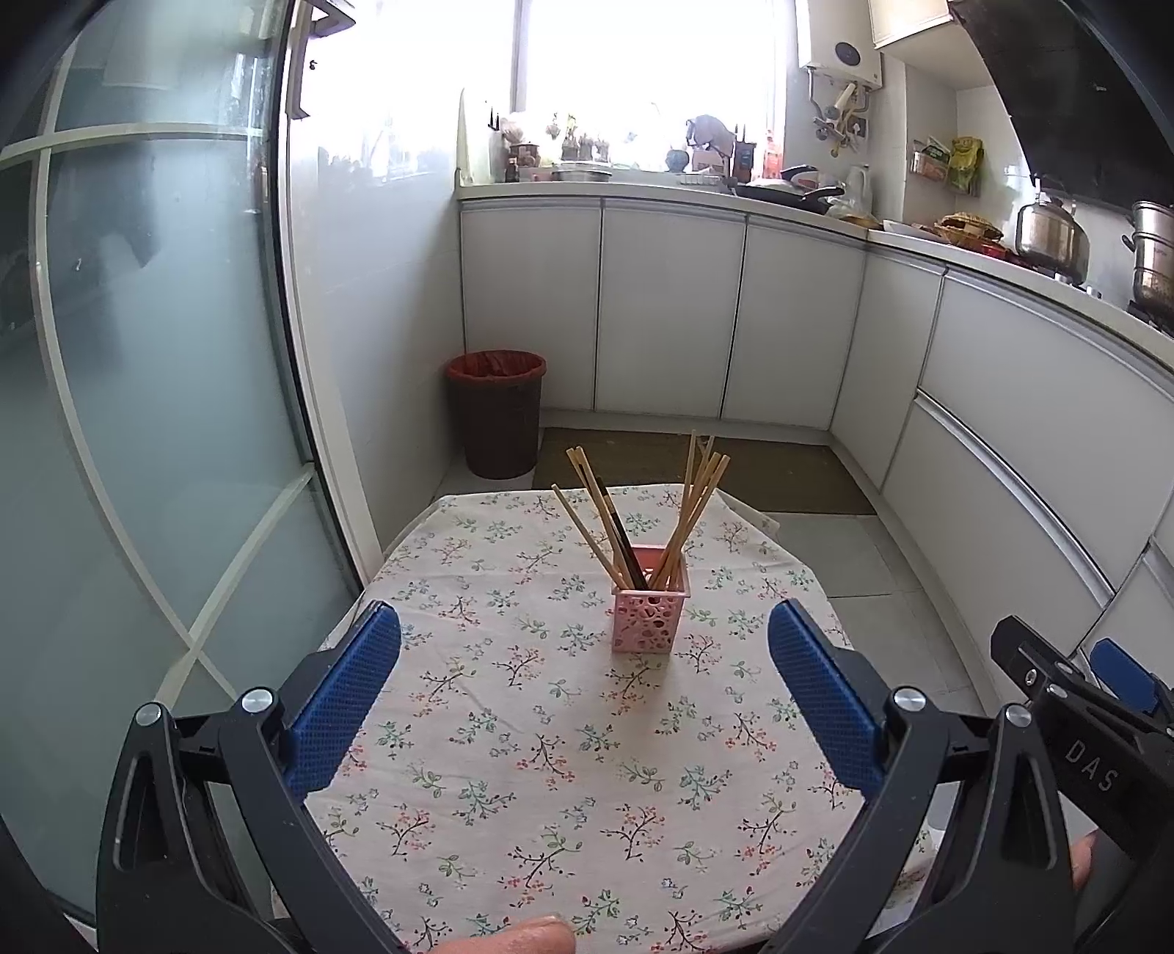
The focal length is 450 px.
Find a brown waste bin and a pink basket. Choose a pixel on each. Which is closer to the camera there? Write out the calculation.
Brown waste bin: at (495, 389), depth: about 106.5 cm
Pink basket: at (646, 617), depth: about 44.9 cm
Compare the depths: 44.9 < 106.5
Answer: pink basket
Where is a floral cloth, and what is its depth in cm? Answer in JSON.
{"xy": [527, 770], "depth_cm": 35.6}
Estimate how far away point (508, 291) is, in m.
1.205
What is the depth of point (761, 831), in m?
0.294
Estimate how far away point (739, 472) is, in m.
1.300
